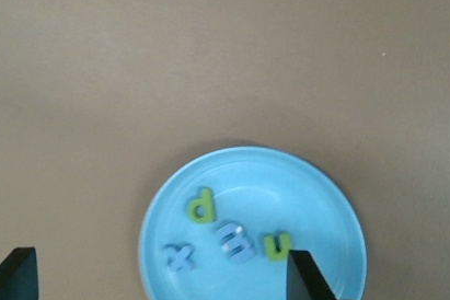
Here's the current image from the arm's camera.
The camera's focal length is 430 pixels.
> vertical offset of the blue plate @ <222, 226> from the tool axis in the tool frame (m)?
You'd move 0.065 m down.
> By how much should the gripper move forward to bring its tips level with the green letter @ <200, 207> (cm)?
Around 23.7 cm forward.
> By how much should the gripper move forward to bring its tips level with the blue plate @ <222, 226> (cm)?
Around 23.2 cm forward.
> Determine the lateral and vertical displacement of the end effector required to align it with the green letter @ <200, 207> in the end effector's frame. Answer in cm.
It's 2.2 cm right and 4.9 cm down.
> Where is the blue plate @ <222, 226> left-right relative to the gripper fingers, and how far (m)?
Maybe 0.042 m right.
